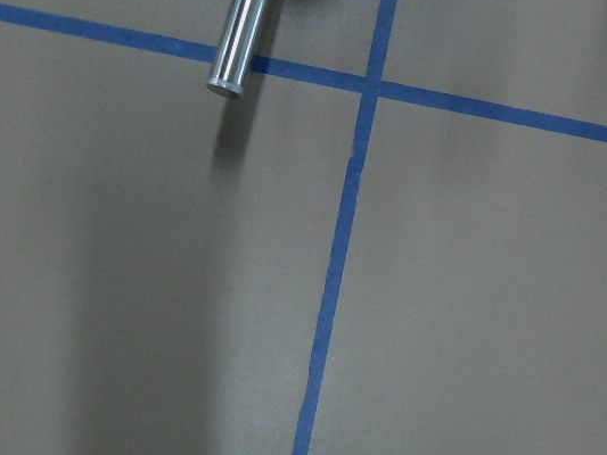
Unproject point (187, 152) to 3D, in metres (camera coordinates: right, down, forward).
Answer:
(-0.070, -0.045, 0.319)

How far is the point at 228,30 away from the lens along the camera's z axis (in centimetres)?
26.4

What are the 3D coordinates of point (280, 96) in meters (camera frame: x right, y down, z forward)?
(-0.014, -0.079, 0.317)

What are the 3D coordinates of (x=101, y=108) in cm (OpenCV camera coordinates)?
(-11.9, -7.1, 31.7)

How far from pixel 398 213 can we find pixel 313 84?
0.09 meters

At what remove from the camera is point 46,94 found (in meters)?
0.32

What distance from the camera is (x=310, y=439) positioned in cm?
33.4

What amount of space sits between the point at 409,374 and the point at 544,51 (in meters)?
0.22

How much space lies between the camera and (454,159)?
0.32 m

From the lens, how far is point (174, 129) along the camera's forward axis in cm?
31.8

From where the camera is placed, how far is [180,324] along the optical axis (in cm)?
32.8

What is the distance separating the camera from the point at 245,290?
326 mm

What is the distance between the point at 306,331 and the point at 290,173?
0.323 ft

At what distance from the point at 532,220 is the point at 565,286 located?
0.157 ft

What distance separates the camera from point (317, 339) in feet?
1.08

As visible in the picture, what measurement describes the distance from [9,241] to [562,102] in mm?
347

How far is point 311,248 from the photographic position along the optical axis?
0.33 m

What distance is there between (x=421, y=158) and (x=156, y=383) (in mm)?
214
